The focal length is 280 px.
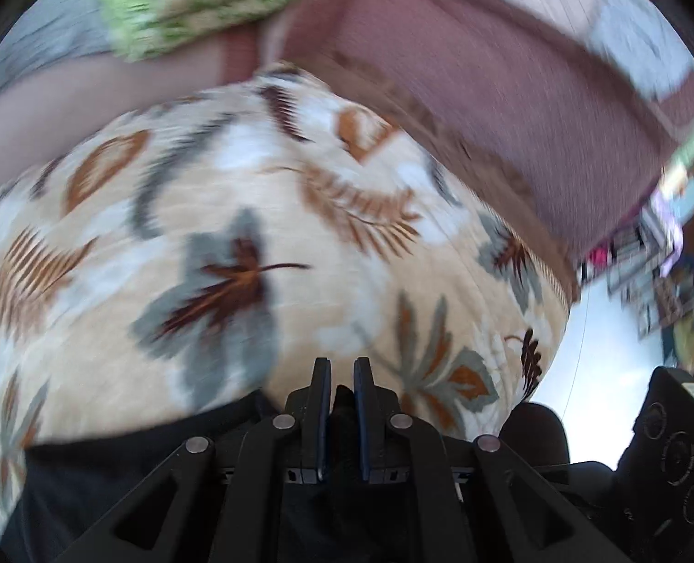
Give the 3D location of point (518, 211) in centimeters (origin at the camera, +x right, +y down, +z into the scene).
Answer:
(27.2, -11.4, 37.9)

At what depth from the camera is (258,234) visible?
9.36 inches

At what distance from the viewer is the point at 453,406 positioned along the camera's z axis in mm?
206

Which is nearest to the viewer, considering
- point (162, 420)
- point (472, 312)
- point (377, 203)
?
point (162, 420)

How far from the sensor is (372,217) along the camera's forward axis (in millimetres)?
293

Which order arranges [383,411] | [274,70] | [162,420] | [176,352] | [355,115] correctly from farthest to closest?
[274,70] → [355,115] → [176,352] → [162,420] → [383,411]

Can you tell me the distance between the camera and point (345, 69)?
0.479m

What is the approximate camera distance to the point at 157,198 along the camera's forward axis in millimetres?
233

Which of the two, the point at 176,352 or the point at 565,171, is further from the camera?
the point at 565,171

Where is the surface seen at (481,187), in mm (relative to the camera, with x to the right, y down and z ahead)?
(219, -155, 405)

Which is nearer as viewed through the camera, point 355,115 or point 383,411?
point 383,411

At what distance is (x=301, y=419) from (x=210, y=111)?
0.439 m

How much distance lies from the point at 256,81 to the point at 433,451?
61.3 cm

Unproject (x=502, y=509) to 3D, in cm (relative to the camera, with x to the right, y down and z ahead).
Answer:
(3.5, 5.0, 4.0)

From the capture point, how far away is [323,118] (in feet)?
1.246

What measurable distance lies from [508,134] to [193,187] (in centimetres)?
47.0

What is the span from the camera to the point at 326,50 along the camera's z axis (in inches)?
19.10

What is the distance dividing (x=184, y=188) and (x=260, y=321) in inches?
6.69

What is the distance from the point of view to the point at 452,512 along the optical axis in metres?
0.040

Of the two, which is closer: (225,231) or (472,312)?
(225,231)

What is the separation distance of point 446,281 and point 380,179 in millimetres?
152

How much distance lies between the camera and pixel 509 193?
15.40 inches

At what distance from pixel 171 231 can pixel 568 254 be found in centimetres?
56.3
